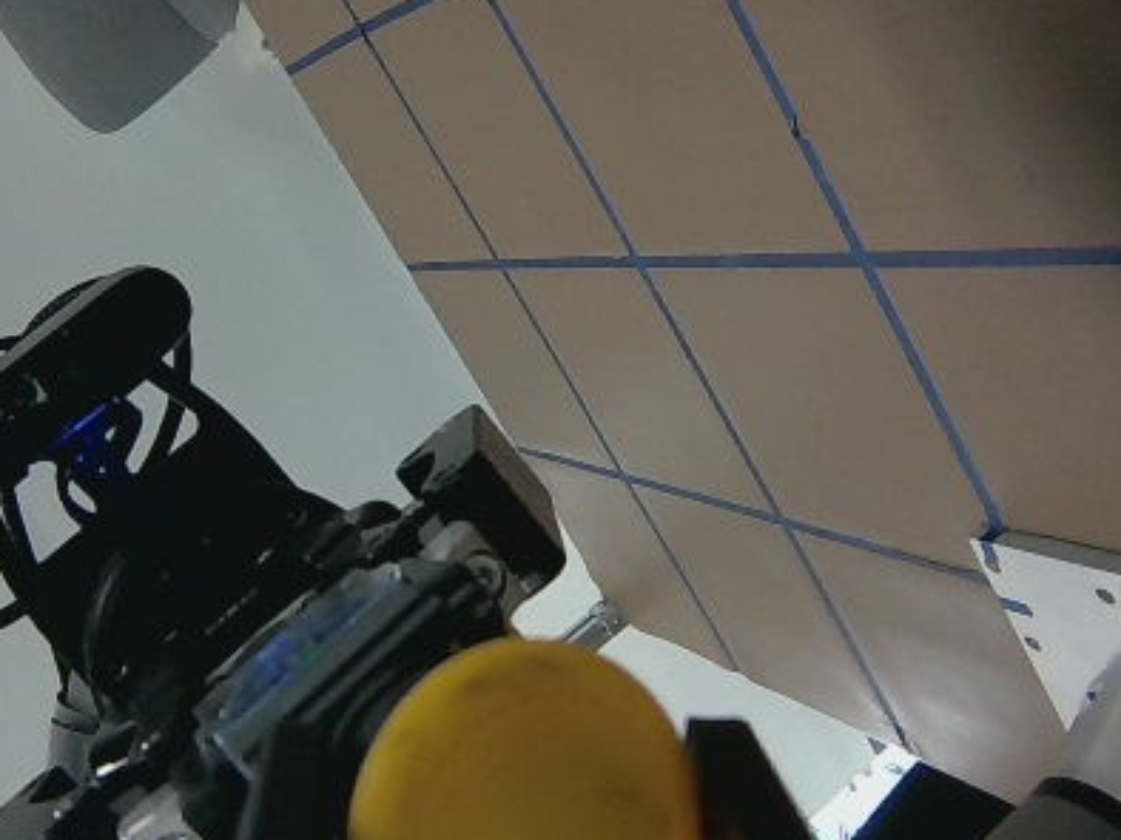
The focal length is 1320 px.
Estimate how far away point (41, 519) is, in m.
0.33
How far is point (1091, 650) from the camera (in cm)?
76.6
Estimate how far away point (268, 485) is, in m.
0.31
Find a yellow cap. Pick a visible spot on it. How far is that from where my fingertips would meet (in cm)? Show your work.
Where the fingertips would meet: at (504, 801), depth ≈ 16.0 cm
Yellow cap: at (524, 810), depth ≈ 14.4 cm
Ahead = object depth − fingertip depth = 14.4 − 16.0 = -1.6 cm
Right of the fingertips ≈ 0.1 cm
Down from the fingertips ≈ -0.5 cm
Straight-line distance = √(ahead² + right² + down²) = √((-1.6)² + 0.1² + (-0.5)²) = 1.7 cm
